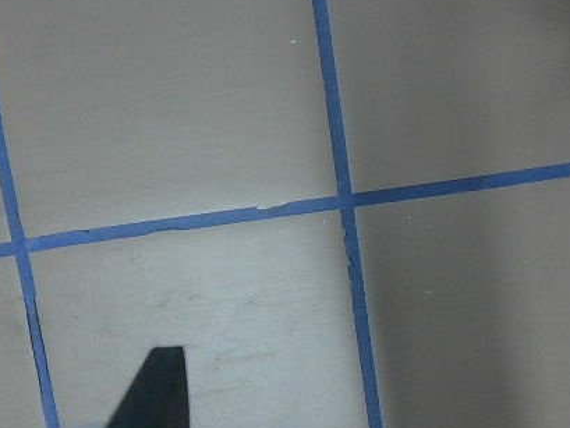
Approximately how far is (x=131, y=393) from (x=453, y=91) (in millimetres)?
370

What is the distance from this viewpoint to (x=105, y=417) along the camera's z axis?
0.501 m

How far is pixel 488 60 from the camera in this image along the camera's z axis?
0.438 meters

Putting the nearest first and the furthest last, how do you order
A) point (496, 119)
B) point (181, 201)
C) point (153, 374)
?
point (153, 374)
point (496, 119)
point (181, 201)

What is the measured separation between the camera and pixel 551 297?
17.98 inches

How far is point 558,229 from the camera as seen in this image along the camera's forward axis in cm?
45.0

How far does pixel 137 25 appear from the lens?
0.458 metres

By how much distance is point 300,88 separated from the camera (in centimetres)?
45.3

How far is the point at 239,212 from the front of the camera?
0.469m

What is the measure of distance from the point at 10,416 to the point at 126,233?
0.547ft

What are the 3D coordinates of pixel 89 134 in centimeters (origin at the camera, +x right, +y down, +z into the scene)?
(-13.7, -5.6, 47.2)

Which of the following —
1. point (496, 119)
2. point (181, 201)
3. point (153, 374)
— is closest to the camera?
point (153, 374)

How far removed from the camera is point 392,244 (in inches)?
18.20

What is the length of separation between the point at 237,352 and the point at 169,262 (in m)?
0.082

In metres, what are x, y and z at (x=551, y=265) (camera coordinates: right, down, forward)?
(0.190, 0.037, 0.454)

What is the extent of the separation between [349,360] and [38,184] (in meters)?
0.257

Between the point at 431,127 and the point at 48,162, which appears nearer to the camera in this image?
the point at 431,127

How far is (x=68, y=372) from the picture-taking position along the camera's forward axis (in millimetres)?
498

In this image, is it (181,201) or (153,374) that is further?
(181,201)

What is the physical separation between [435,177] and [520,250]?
0.080 metres

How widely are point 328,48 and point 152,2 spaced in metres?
0.125

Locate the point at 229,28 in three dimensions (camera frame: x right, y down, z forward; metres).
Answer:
(-0.038, -0.128, 0.452)

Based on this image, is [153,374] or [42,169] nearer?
[153,374]
